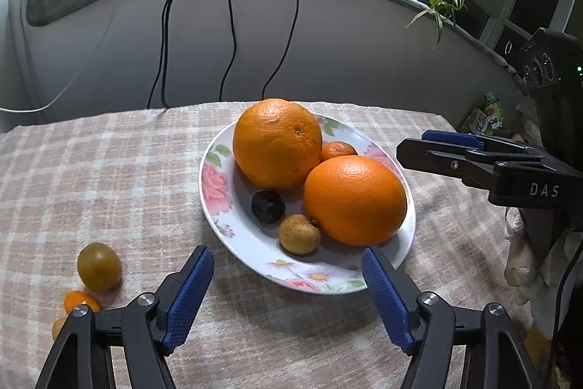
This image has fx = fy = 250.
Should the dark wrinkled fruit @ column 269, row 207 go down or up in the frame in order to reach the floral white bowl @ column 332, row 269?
Down

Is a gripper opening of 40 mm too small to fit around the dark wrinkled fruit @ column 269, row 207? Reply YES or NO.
NO

